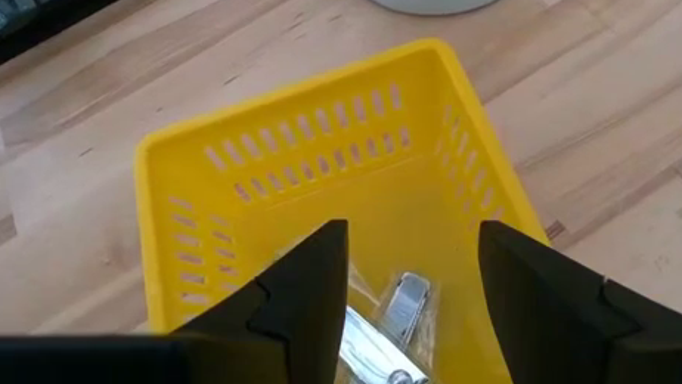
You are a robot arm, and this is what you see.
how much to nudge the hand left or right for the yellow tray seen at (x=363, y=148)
1.4 cm to the left
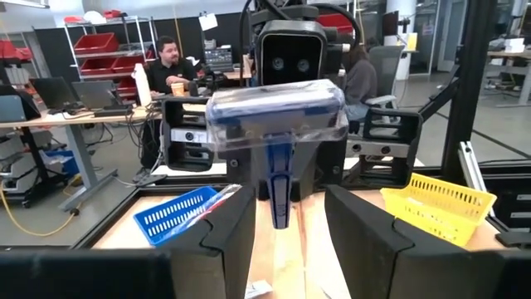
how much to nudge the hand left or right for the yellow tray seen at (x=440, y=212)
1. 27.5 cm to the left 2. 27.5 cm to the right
2.
